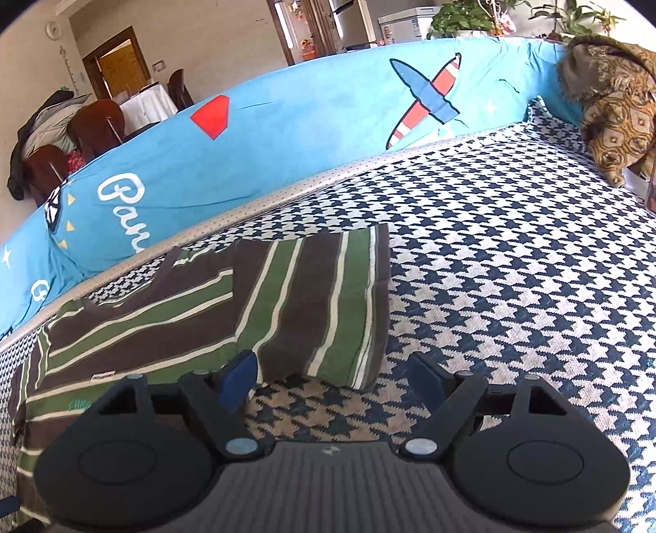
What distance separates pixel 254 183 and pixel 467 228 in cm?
28.6

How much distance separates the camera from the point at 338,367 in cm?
19.3

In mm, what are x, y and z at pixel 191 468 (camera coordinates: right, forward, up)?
(-27, 46, -35)

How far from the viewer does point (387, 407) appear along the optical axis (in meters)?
0.18

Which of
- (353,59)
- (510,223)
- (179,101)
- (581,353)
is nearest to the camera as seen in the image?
(581,353)

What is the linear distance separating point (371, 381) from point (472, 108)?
440 mm

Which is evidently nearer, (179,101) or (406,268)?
(406,268)

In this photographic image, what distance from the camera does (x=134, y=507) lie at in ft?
0.11

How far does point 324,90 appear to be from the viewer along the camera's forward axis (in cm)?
36.3

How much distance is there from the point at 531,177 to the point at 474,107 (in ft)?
0.58

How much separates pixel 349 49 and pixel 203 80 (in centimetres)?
216.6

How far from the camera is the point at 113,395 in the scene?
0.07 meters

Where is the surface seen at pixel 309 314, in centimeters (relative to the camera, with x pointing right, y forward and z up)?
(-1.7, 24.5, -2.4)

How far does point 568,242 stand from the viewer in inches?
8.52

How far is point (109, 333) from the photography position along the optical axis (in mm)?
290

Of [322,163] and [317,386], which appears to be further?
[322,163]

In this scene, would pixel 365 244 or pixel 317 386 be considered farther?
pixel 365 244

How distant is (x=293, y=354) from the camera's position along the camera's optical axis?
0.674 feet

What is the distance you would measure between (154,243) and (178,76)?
199.9 cm

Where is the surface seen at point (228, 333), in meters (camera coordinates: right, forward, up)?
(-0.086, 0.248, -0.041)

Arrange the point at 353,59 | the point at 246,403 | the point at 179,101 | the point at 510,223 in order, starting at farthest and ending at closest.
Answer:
the point at 179,101
the point at 353,59
the point at 510,223
the point at 246,403

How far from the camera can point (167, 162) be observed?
0.37 meters

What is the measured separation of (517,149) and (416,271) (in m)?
0.29
